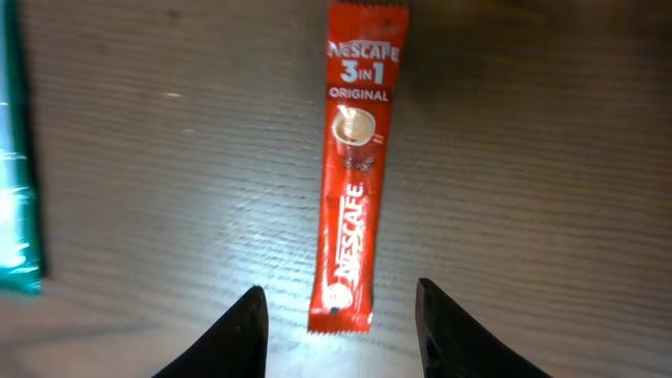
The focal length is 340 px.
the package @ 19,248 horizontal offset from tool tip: 6.4 inches to the left.
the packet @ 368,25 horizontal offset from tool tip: 0.6 inches to the right.
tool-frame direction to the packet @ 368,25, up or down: Up.
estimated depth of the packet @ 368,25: 5.6 inches.
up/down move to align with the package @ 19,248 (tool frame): 1.2 inches down.
